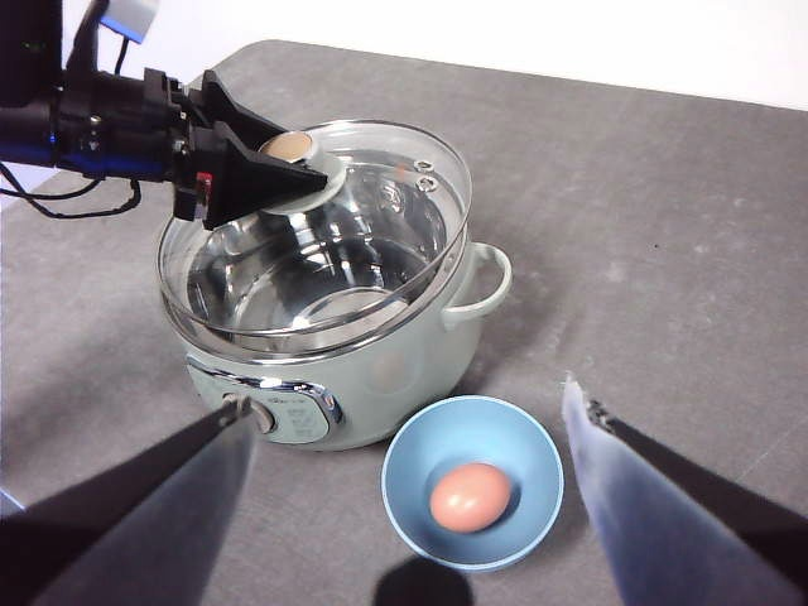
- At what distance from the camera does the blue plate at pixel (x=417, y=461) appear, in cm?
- About 41.8 cm from the camera.
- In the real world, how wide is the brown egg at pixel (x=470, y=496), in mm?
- 55 mm wide.
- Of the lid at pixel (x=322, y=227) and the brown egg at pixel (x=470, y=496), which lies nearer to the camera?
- The brown egg.
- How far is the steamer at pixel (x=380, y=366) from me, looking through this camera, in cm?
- Close to 37.9 cm.
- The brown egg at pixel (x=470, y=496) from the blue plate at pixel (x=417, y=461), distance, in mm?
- Best guess: 51 mm.
